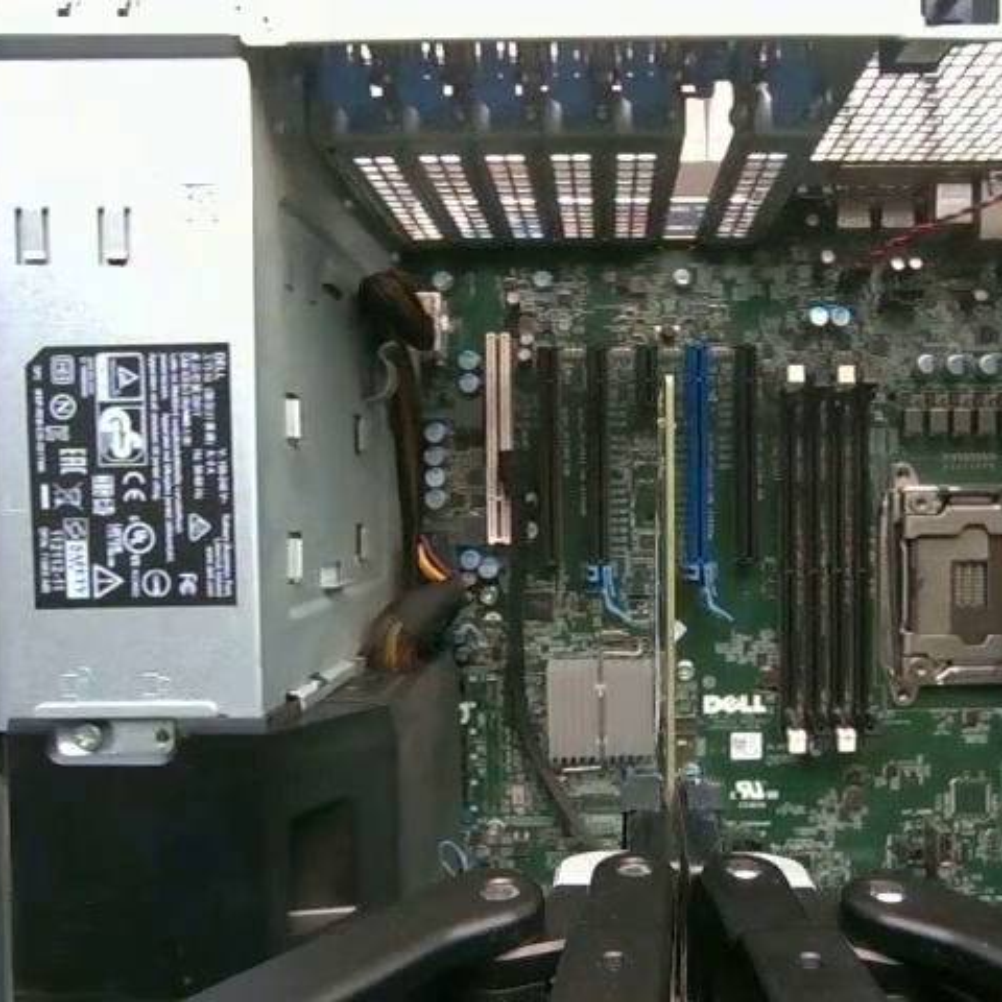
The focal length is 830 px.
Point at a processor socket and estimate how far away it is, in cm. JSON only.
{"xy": [969, 552], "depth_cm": 34.5}
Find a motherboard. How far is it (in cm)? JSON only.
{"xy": [836, 595], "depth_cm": 34.5}
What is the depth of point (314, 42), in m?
0.20
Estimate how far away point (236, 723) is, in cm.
20.1
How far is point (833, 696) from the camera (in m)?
0.34
